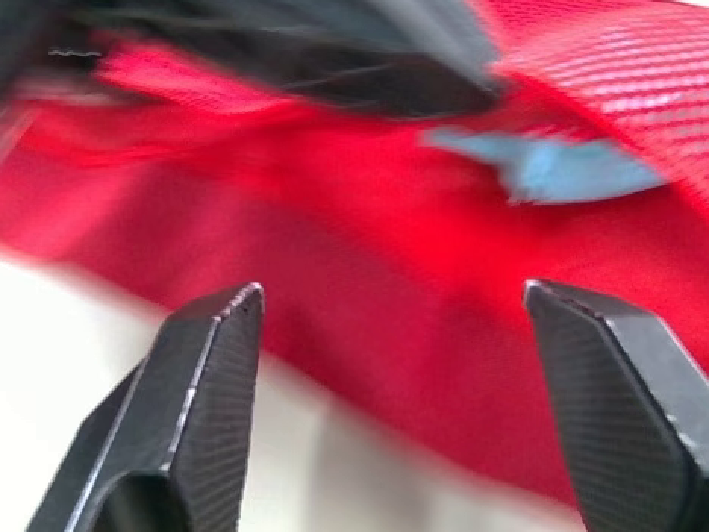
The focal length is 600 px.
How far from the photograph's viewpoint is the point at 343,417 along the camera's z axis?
0.125m

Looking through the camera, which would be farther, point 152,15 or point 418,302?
point 418,302

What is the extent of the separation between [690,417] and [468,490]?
2.42 inches

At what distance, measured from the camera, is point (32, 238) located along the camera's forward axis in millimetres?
158

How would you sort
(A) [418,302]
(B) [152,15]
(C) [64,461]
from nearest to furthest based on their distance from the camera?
(C) [64,461] → (B) [152,15] → (A) [418,302]

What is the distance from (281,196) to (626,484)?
0.109 m

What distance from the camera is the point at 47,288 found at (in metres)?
0.150

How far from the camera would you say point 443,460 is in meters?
0.118

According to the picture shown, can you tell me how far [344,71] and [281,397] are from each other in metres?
0.070

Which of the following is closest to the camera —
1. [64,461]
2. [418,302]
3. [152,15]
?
[64,461]

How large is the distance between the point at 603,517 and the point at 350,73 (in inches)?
3.01

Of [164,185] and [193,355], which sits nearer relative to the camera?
[193,355]

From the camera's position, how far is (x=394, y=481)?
0.117 metres

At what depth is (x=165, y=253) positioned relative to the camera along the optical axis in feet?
0.501

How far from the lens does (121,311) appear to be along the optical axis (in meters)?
0.146

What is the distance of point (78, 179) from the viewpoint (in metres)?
0.166

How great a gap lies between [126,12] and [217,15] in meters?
0.019

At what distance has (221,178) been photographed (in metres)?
0.161

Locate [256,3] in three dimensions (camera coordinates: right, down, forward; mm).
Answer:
(-16, -41, 92)

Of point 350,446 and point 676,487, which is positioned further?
point 350,446

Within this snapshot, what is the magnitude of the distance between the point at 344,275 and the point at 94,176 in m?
0.082

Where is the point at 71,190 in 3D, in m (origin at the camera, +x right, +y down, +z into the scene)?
(-0.081, -0.022, 0.165)

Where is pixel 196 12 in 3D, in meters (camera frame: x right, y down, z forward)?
(-0.026, -0.042, 0.095)
